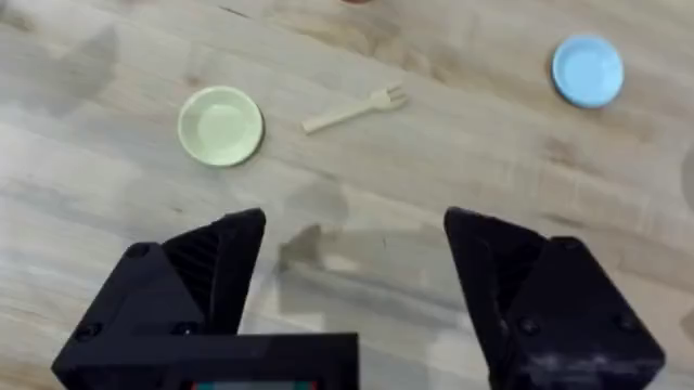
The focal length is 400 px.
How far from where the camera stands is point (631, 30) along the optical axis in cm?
44.6

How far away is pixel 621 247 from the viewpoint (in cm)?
41.5

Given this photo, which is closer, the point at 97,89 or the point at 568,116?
the point at 97,89

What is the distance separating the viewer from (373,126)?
40.8 cm

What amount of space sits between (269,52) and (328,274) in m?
0.234

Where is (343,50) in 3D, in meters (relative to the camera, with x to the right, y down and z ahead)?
(-0.009, -0.146, 0.415)

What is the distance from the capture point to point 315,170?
0.398 m

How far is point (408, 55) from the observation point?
420 millimetres

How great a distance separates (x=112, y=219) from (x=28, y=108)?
0.136 meters

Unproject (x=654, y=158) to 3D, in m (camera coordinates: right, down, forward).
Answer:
(0.329, -0.033, 0.430)

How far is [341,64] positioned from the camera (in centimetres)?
41.3

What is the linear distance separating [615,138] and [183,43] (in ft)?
1.529

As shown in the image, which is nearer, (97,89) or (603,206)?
(97,89)

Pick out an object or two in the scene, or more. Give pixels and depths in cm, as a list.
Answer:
- fork (355,111): 40.4 cm

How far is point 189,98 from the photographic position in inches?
15.57

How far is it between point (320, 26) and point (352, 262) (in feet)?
0.811

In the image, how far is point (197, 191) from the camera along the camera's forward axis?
38.6 cm
